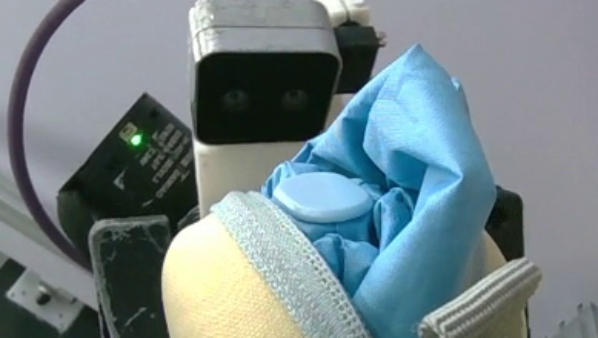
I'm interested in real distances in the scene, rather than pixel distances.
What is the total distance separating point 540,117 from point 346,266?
1.935 ft

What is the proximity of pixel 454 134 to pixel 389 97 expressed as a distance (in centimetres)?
1.4

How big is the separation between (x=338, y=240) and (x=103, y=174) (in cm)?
19.3

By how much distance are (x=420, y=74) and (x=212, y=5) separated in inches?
4.42

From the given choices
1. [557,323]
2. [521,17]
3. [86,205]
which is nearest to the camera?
[86,205]

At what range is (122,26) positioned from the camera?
2.340 ft

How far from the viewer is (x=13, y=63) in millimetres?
764

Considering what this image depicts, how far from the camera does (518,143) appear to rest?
648mm

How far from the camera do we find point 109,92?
0.746 meters

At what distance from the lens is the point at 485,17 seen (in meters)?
0.614

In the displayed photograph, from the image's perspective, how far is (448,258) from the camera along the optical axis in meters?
0.089

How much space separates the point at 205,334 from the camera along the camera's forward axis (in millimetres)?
89

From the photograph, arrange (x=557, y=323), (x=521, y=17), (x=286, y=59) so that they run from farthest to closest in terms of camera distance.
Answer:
(x=557, y=323), (x=521, y=17), (x=286, y=59)

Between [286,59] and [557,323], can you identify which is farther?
[557,323]

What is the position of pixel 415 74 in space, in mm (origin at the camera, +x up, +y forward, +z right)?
(14, 103, 18)

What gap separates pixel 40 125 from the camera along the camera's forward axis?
0.788 m

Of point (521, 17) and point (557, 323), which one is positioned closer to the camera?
point (521, 17)

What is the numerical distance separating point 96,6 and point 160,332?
0.589 metres

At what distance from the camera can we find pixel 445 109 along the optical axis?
3.85 inches

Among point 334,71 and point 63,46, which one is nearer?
point 334,71

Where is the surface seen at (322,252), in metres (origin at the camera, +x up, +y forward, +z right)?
(-0.012, 0.093, 0.003)

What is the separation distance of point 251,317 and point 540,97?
0.595 metres

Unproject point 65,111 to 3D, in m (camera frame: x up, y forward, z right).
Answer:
(0.062, 0.772, -0.256)
